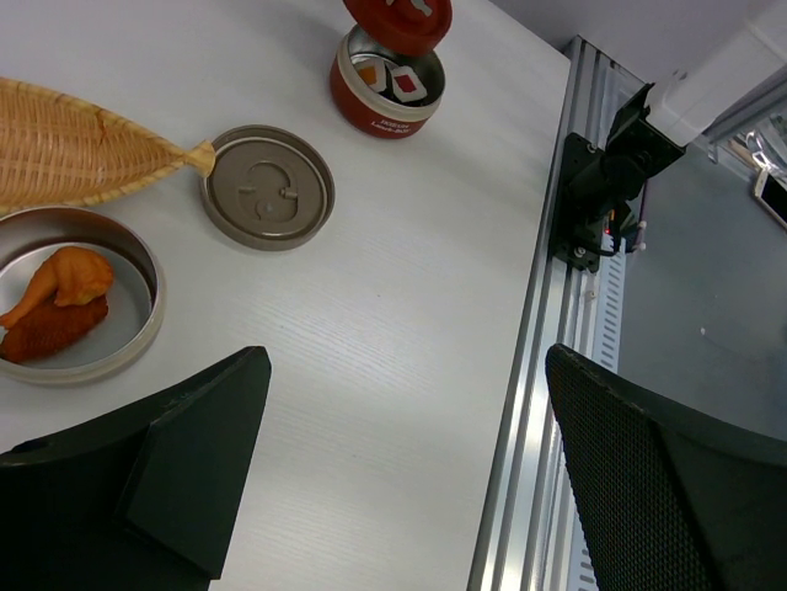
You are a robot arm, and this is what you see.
How far do the fingertips need to slide left or right to match up with the shallow silver tin near (142, 265) in inches?

Left by 7.5 inches

Along the approach vector, what's the offset from the TCP to the shallow silver tin near (142, 265) in inches?

6.2 inches

